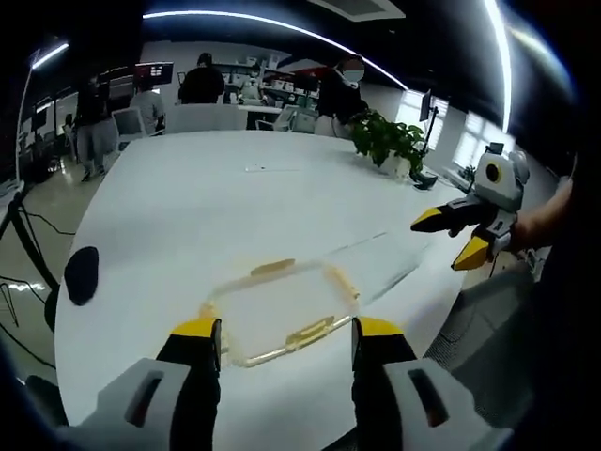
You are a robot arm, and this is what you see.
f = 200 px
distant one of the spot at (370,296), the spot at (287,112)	the spot at (287,112)
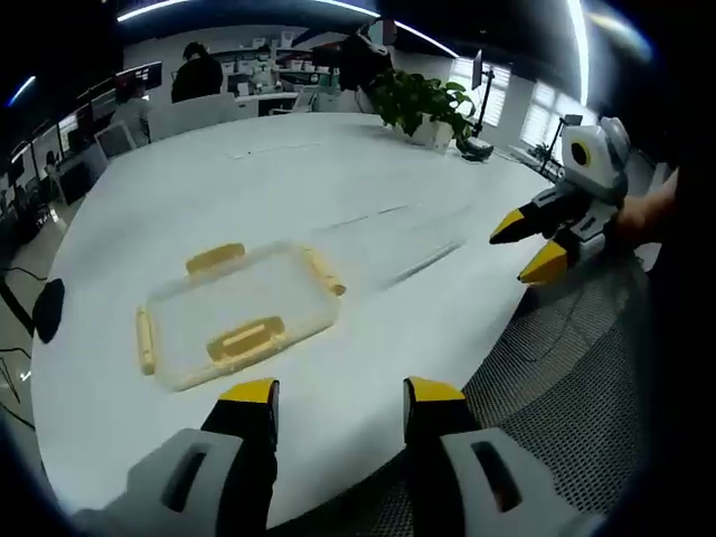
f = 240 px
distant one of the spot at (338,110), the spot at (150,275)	the spot at (338,110)
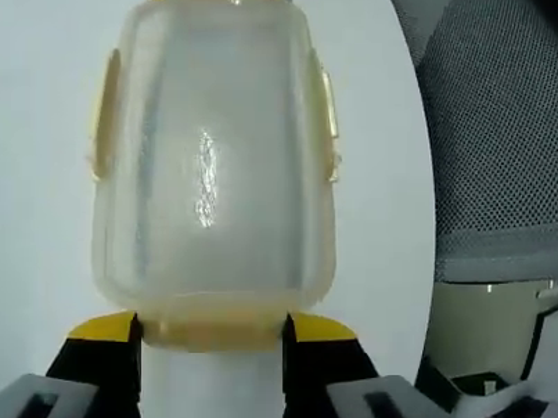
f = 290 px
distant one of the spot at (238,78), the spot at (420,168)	the spot at (420,168)
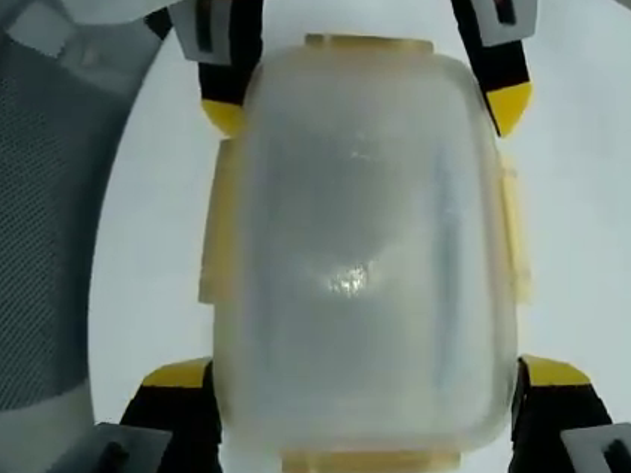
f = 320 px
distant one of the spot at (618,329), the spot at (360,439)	the spot at (618,329)
